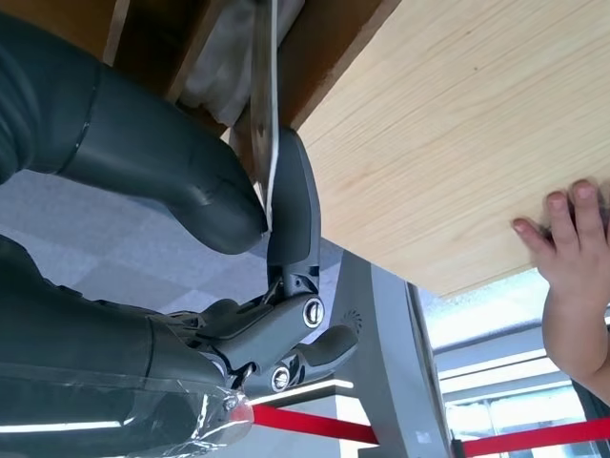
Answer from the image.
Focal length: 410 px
What's the length of the vector from pixel x=315, y=394 to pixel x=366, y=280, in feet? A rough figure will do.
7 feet

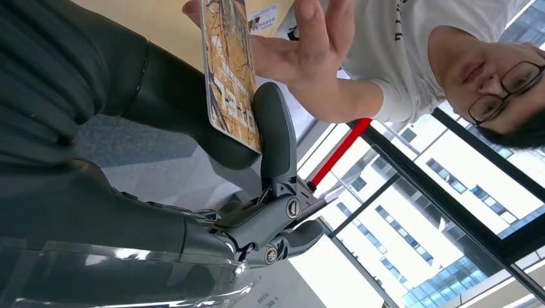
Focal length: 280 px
What's the length of the vector from pixel x=208, y=205 to pixel x=280, y=269, in feet? A rough figure will do.
4 feet

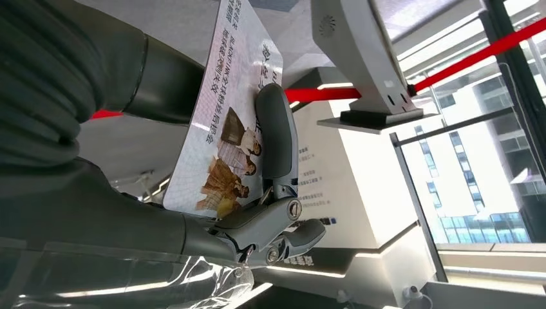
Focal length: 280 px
What's the length of the vector from pixel x=411, y=206 to pixel x=334, y=246, in feet? A rough figure will do.
4 feet

